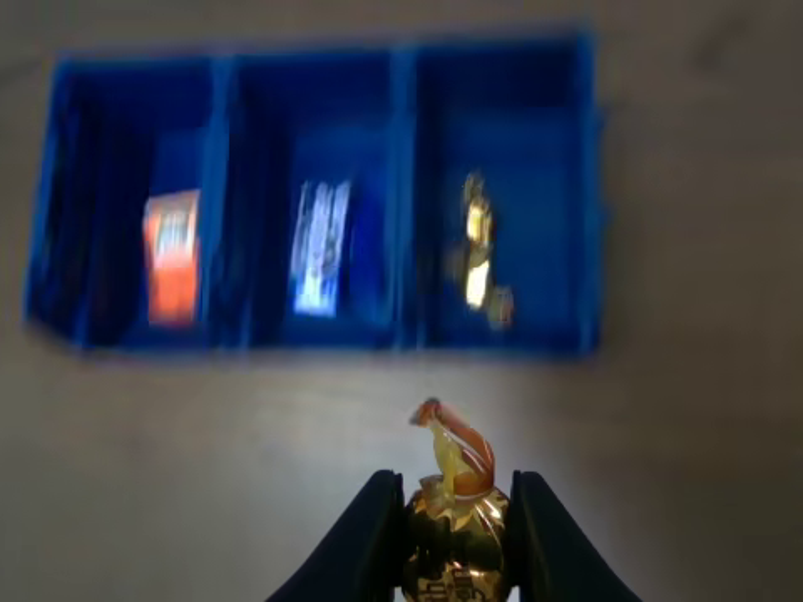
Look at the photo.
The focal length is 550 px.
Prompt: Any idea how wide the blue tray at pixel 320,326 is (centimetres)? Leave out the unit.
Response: 16.6

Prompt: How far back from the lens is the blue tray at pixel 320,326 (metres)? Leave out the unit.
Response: 0.332

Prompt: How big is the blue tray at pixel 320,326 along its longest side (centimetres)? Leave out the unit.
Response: 29.0

